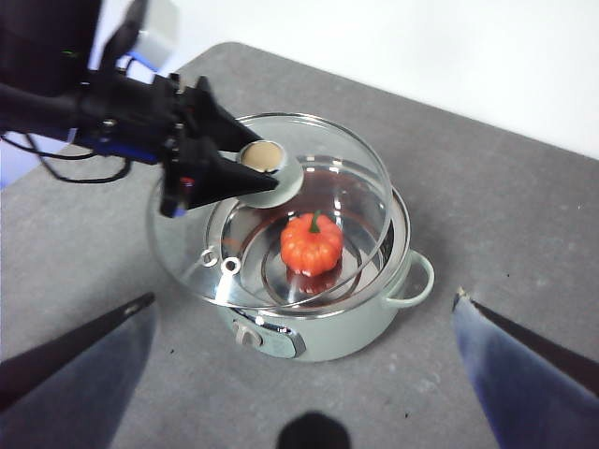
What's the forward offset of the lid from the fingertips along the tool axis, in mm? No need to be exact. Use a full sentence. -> The axial distance from the jaws to the lid is 338 mm.
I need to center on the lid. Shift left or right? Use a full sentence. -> To reach the lid, the hand has to go left.
